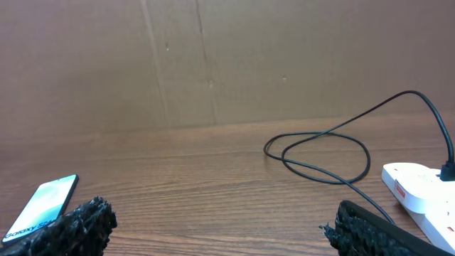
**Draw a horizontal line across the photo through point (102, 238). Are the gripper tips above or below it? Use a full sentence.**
In the photo, the gripper tips are above point (102, 238).

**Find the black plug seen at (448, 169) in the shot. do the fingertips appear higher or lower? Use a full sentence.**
In the shot, the fingertips appear lower than the black plug seen at (448, 169).

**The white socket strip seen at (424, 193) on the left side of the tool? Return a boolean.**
false

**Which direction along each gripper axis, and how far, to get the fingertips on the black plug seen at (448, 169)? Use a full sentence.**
It's 26.0 centimeters to the right, 8.6 centimeters down and 15.3 centimeters forward in the gripper's frame.

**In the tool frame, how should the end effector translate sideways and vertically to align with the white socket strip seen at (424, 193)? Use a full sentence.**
It's 22.7 centimeters to the right and 10.7 centimeters down in the gripper's frame.

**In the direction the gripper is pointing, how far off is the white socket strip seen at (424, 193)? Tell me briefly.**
13.7 centimeters forward.

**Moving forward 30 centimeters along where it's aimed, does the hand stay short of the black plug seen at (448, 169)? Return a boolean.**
false

